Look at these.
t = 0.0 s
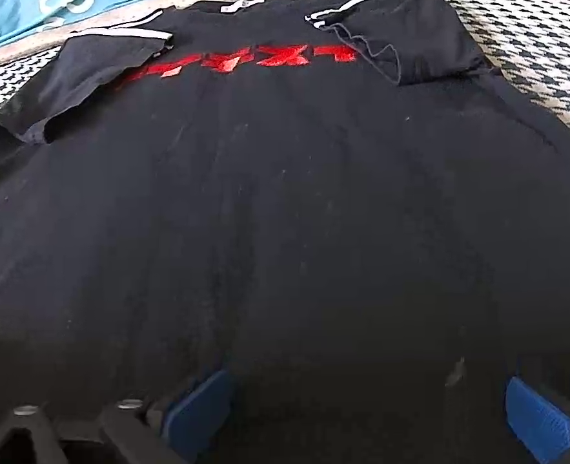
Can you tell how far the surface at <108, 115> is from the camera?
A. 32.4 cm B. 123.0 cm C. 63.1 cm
A
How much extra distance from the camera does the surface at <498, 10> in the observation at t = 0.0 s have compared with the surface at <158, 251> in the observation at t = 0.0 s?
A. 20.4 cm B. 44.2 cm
A
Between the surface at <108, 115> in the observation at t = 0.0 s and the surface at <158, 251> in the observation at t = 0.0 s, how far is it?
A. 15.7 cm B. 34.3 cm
A
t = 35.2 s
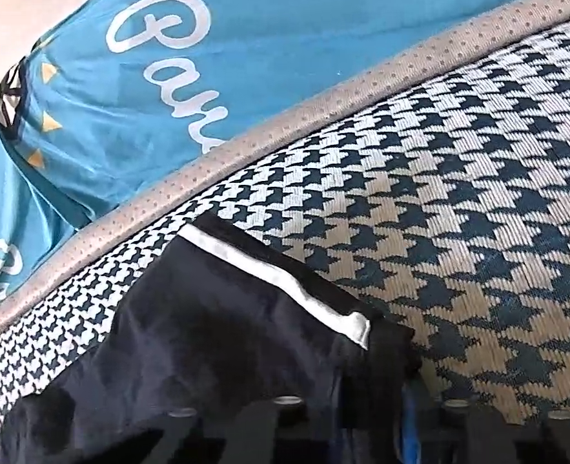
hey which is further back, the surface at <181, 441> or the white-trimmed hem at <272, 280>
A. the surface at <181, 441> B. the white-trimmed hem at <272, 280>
B
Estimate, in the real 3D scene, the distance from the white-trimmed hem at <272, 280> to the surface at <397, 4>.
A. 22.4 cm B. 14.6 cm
A
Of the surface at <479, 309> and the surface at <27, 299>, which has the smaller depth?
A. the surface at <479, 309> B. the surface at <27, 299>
A
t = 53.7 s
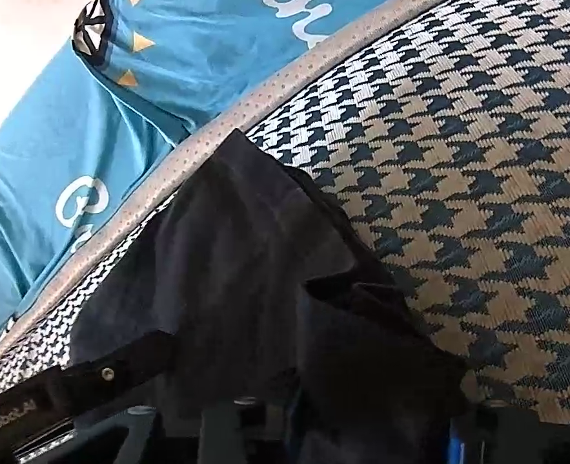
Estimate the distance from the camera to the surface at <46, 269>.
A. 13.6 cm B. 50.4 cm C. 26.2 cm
B
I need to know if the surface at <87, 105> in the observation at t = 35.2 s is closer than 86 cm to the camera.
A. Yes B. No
A
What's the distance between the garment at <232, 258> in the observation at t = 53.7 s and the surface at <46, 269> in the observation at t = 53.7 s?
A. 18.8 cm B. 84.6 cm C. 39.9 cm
C
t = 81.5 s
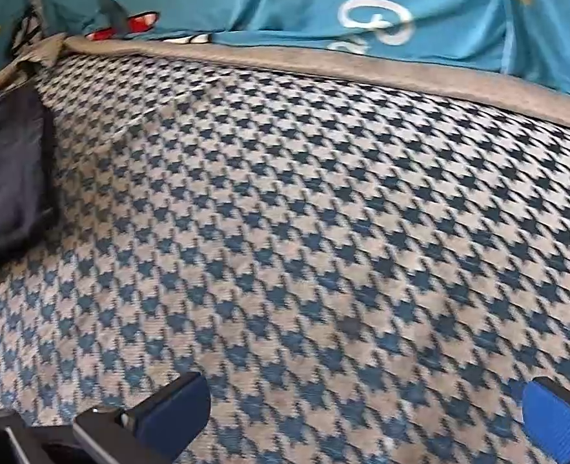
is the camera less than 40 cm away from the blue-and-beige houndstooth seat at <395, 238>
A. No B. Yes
B
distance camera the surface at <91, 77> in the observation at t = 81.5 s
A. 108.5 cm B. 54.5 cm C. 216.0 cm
B
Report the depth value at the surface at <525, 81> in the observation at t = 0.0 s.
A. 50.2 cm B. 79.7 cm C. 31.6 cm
C
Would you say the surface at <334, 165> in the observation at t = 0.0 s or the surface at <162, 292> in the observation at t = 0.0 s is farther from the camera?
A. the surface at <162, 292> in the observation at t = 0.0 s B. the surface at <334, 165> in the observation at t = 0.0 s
B
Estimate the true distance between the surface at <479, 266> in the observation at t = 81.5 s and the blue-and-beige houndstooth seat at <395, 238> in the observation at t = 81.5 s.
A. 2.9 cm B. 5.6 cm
B
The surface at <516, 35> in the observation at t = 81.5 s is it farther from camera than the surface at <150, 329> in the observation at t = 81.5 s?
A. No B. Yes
B
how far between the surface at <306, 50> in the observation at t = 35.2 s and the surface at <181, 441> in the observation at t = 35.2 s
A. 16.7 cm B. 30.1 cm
B
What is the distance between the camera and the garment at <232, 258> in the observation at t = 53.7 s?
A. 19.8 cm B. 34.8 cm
A
